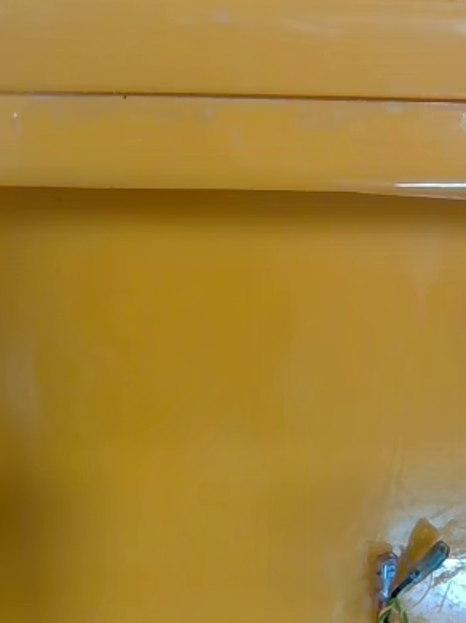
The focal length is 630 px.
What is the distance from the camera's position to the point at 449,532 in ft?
0.704

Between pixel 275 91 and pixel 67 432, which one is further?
pixel 67 432

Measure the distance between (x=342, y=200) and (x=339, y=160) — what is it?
2.55 inches

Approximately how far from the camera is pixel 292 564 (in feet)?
0.703

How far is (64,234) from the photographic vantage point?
0.588 ft

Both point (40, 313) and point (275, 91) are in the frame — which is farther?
point (40, 313)

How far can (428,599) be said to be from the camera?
0.222 meters

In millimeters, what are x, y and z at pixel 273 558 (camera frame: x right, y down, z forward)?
(14, 86, 213)

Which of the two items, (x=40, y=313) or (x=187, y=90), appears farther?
(x=40, y=313)

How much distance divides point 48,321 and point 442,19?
0.126 m

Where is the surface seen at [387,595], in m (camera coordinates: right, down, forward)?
(0.055, 0.101, 0.218)

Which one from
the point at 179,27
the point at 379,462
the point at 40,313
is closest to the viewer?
the point at 179,27

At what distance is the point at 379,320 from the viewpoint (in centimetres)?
19.2

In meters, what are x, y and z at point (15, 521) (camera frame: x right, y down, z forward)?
(-0.074, 0.071, 0.203)

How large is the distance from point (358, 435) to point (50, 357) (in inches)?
3.94

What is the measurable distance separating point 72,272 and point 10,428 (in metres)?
0.055

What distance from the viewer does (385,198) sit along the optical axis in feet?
0.597

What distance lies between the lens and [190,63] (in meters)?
0.111

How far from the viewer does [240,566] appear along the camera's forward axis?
21.3cm

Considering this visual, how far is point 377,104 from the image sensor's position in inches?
4.56

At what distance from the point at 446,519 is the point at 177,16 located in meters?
0.178

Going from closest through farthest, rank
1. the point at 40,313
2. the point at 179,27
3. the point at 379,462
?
the point at 179,27, the point at 40,313, the point at 379,462

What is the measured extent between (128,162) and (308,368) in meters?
0.101
